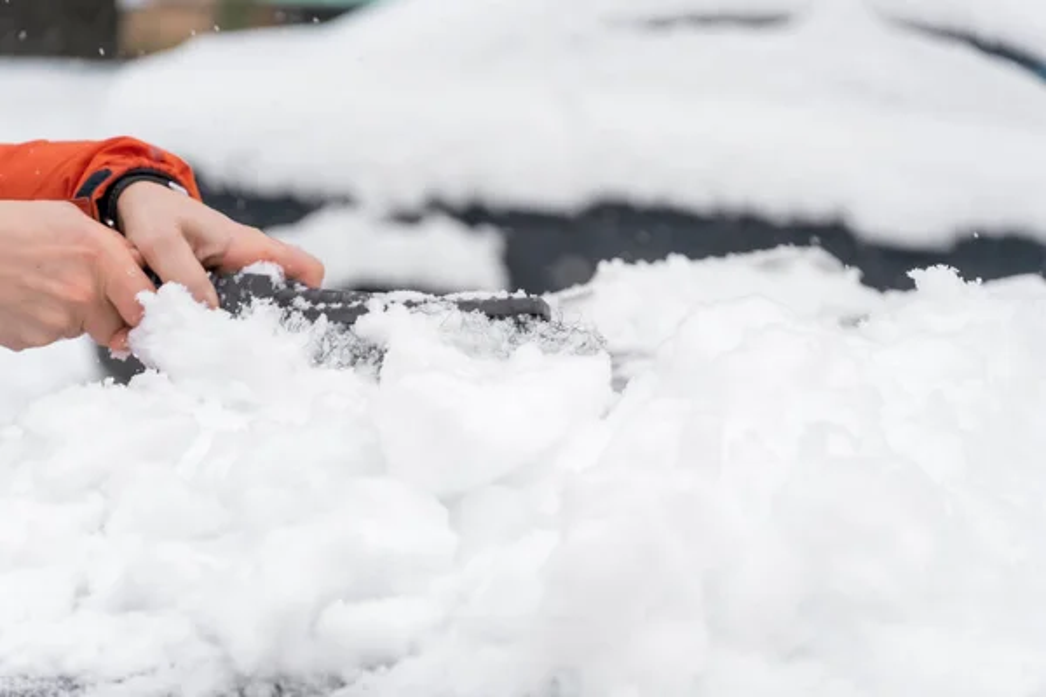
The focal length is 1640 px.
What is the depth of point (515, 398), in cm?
95.2
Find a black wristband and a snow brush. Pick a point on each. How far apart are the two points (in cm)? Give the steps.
Black wristband: at (122, 185), depth: about 131.1 cm
Snow brush: at (349, 307), depth: about 110.1 cm
Offset across the image: about 22.8 cm
Depth offset = 131.1 - 110.1 = 21.0 cm
Straight-line distance = sqrt(offset across the image^2 + depth offset^2) = sqrt(22.8^2 + 21.0^2) = 31.0 cm
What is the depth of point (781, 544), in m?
0.86
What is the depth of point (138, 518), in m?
0.91
